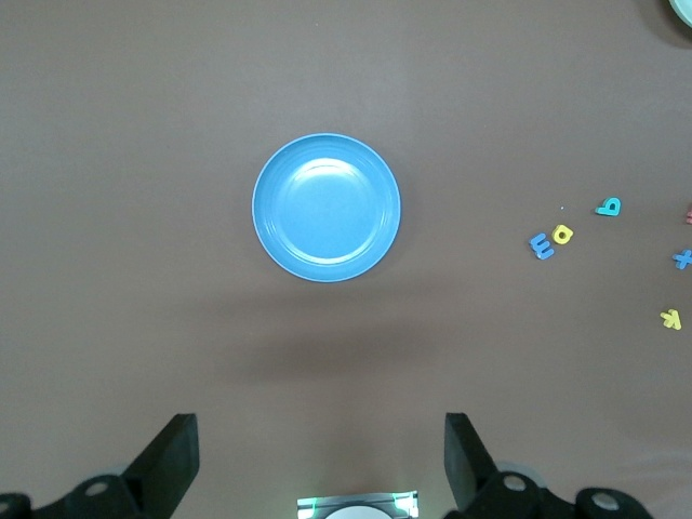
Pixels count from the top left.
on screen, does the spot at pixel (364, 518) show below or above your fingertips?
below
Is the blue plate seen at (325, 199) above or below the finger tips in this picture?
above
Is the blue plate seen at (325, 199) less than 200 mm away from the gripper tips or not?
no
